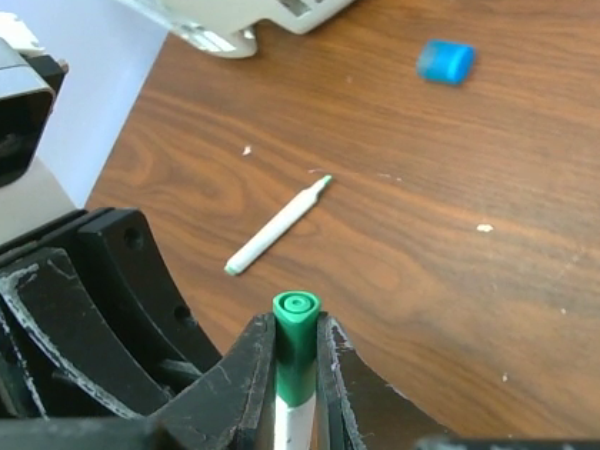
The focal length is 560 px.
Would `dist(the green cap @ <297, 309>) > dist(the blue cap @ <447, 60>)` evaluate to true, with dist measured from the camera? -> no
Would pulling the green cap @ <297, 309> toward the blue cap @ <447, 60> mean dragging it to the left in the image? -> no
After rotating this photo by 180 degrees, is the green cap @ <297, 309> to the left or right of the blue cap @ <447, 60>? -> right
